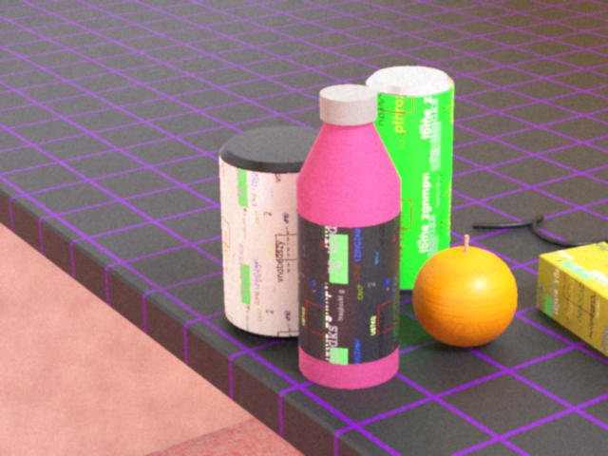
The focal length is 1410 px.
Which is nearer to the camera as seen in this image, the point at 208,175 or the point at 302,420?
the point at 302,420

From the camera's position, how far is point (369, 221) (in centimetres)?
73.3

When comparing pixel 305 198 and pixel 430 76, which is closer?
pixel 305 198

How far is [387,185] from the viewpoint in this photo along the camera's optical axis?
73.5cm

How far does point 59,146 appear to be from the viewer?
115.6cm

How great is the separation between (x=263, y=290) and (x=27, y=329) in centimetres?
122.0

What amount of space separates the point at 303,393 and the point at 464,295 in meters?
0.105

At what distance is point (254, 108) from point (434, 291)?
49.3 centimetres

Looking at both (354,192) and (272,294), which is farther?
(272,294)

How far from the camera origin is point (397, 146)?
842 mm

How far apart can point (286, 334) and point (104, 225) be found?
0.751 ft

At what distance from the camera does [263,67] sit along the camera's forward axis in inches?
53.92

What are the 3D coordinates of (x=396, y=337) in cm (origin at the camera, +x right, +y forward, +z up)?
(5.1, 77.6, -6.0)

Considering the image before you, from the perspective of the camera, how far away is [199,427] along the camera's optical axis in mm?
2199

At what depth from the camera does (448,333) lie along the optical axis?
792 mm

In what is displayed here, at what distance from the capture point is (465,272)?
786mm

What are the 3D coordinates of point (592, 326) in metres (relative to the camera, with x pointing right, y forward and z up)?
(0.165, 0.807, -0.056)

